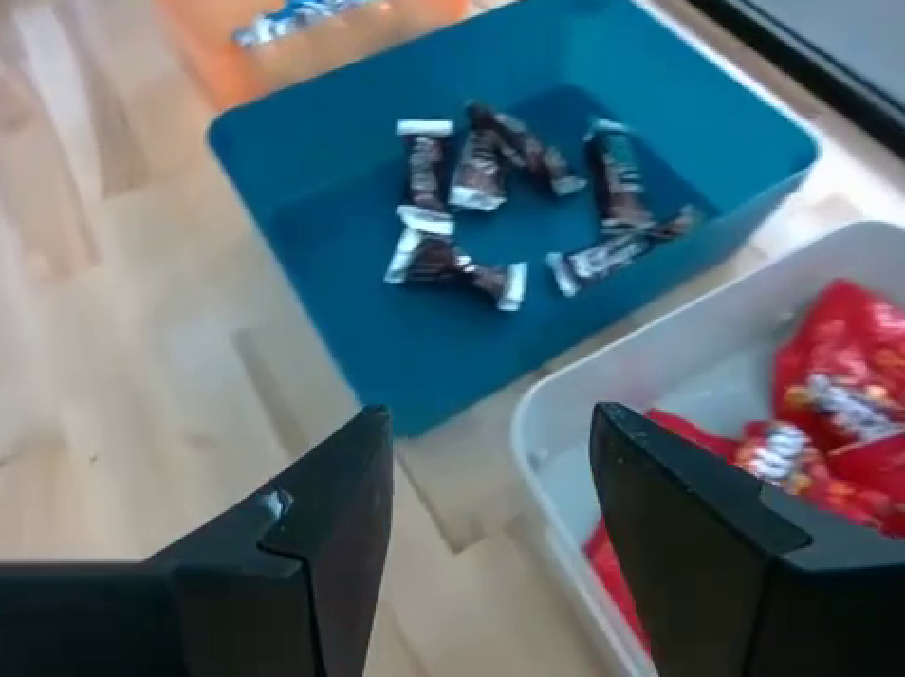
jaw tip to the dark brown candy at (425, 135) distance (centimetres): 29
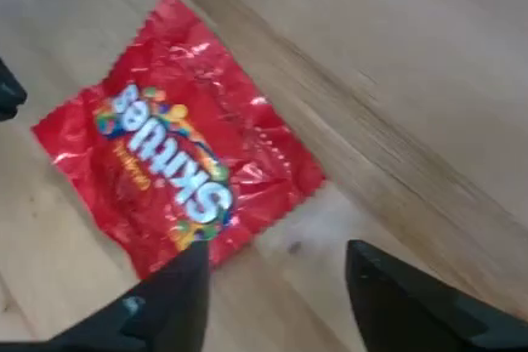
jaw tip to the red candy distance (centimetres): 5
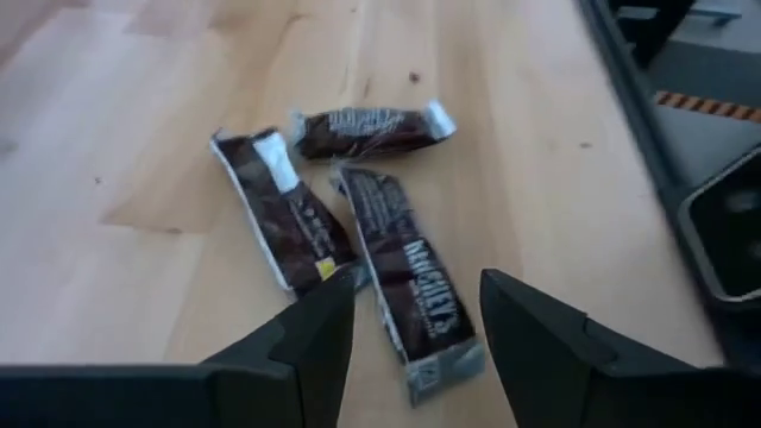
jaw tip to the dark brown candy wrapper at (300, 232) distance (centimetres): 5
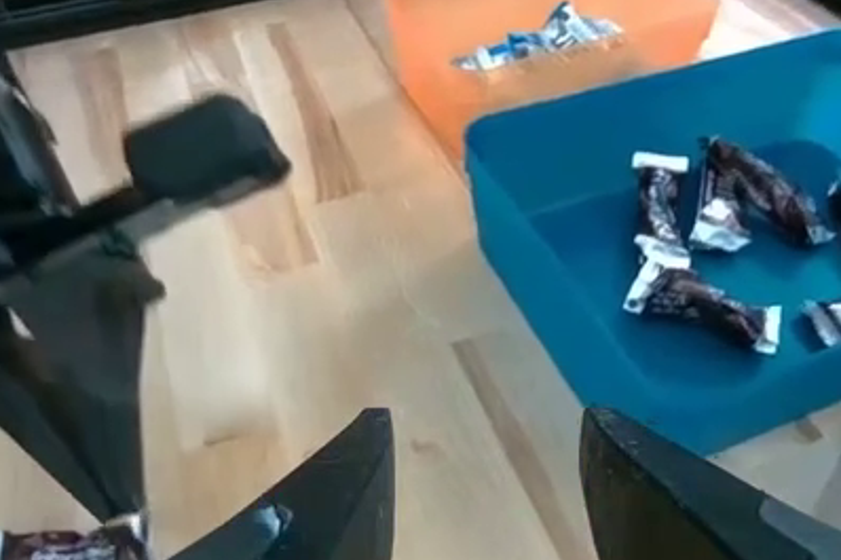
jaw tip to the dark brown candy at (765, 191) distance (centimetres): 32
